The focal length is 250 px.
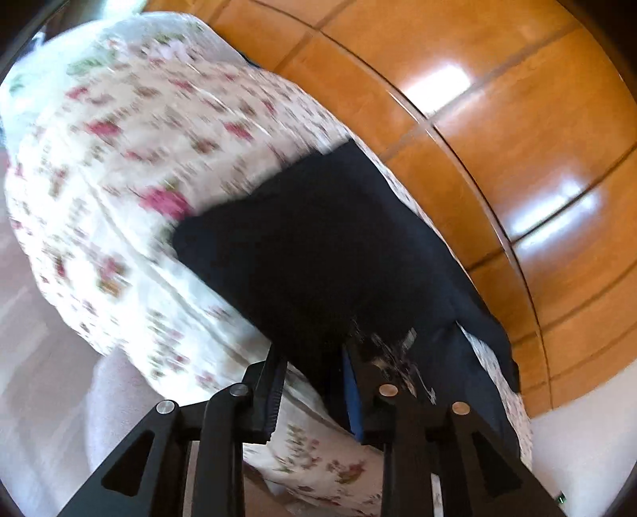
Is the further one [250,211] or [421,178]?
[421,178]

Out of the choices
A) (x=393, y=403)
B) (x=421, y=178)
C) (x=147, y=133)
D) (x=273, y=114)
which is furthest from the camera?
(x=421, y=178)

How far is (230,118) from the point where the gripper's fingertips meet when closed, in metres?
0.214

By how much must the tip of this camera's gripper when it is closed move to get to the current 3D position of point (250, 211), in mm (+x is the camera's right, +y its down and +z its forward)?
(-39, -76, 17)

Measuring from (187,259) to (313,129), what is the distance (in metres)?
0.311

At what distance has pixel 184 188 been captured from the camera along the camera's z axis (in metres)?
0.121

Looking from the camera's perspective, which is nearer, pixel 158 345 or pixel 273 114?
pixel 158 345

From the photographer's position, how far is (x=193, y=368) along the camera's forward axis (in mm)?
106

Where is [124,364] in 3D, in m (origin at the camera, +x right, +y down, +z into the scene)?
(-0.104, 0.049, 0.098)

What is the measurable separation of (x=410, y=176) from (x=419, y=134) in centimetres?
11.3

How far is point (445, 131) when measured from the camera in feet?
1.447

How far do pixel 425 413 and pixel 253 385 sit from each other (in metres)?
0.061

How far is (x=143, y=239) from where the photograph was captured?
10.2 centimetres

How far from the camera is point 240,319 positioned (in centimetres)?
11.8

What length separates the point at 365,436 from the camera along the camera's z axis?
2.40 inches

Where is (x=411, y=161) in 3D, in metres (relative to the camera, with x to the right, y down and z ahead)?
(0.242, -0.282, 0.519)

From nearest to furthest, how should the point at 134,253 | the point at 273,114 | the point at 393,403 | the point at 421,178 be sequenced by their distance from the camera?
the point at 393,403
the point at 134,253
the point at 273,114
the point at 421,178

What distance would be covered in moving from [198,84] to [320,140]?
0.193 metres

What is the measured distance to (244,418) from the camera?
0.066 metres

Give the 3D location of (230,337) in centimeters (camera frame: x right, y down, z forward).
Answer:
(-4.1, 3.0, 11.4)

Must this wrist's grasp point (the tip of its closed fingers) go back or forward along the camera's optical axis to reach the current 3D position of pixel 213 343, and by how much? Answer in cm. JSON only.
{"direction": "back", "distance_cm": 2.0}

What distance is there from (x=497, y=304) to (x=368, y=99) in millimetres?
702

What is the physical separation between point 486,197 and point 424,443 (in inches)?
25.32

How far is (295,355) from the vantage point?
0.393ft

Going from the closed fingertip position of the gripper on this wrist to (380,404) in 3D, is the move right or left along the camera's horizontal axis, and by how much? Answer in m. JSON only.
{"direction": "right", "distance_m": 0.022}

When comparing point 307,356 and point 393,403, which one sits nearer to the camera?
point 393,403

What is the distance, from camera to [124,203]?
10.0 centimetres
